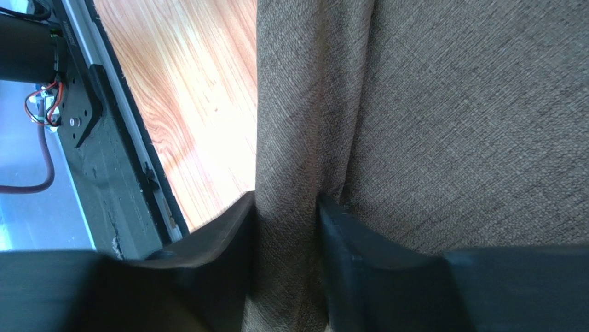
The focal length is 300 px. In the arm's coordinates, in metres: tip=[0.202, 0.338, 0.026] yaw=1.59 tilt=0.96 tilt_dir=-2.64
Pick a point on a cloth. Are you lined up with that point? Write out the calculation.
Cloth: pixel (424, 93)
Going straight down, the gripper lands at: (305, 194)
Error right in the picture: about 0.059 m
Error up in the picture: about 0.048 m
Picture right, in the arm's axes = (cos(yaw), sin(yaw)) = (cos(1.59), sin(1.59)) = (-0.019, 1.000)
Picture up, in the arm's axes = (-sin(yaw), cos(yaw)) = (-1.000, -0.019)
Move = error right * picture right + error up * picture up = 0.059 * (-0.019, 1.000) + 0.048 * (-1.000, -0.019) = (-0.049, 0.058) m
Goal = tip + move = (0.202, 0.338) + (-0.049, 0.058) = (0.153, 0.396) m
Distance to move = sqrt((-0.049)^2 + 0.058^2) = 0.076 m
Lined up (within 0.02 m)? 0.076 >= 0.02, so no
